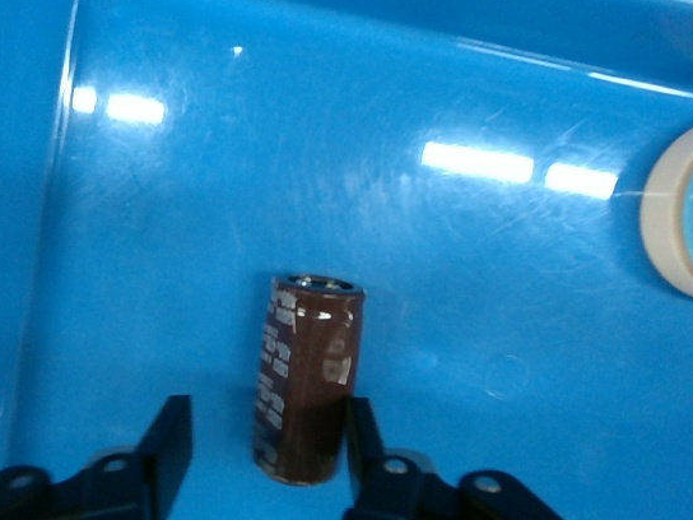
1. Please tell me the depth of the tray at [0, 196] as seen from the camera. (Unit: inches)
5.9 inches
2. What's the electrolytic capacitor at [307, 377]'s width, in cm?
3.0 centimeters
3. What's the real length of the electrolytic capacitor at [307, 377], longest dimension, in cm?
6.6 centimeters
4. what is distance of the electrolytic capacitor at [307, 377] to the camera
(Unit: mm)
149 millimeters
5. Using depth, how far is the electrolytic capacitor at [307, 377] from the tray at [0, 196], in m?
0.109 meters
